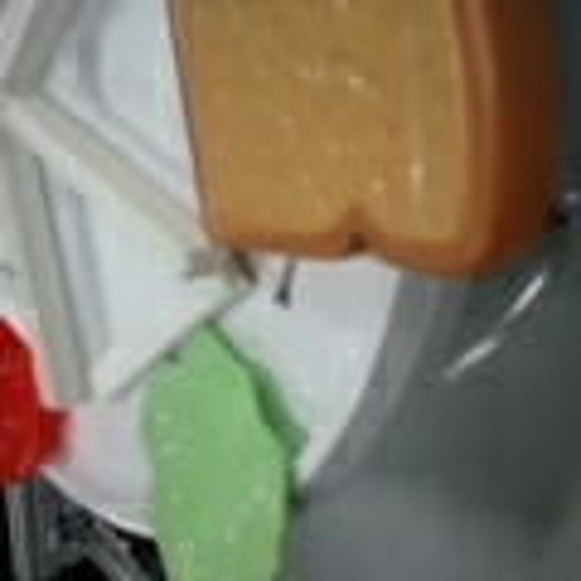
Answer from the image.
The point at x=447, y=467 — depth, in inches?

10.4 in

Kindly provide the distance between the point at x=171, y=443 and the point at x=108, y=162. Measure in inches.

3.0 in

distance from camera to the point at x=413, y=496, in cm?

27.8 cm

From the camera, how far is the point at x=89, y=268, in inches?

8.4 in

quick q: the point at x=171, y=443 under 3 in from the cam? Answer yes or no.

no

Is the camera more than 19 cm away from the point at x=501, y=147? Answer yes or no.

no

